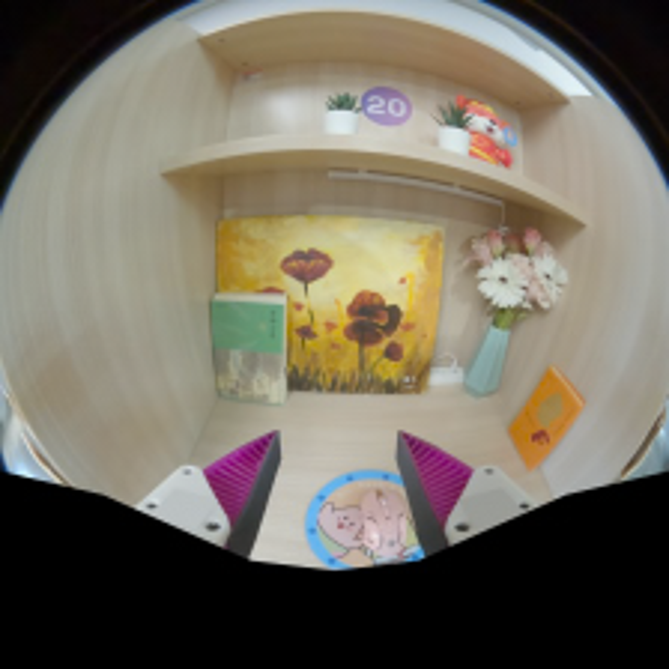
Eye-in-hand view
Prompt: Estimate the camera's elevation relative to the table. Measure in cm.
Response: 42.8 centimeters

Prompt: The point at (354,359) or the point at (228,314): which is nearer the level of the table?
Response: The point at (354,359)

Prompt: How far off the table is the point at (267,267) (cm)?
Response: 28.6 centimeters

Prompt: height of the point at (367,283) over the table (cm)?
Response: 26.0 centimeters

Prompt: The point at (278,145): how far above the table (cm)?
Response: 50.6 centimeters

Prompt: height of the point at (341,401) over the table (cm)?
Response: 0.0 centimeters

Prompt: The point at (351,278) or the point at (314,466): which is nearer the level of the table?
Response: The point at (314,466)

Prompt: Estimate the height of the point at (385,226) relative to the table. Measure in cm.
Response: 38.1 centimeters

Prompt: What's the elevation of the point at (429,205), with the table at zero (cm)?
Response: 43.8 centimeters

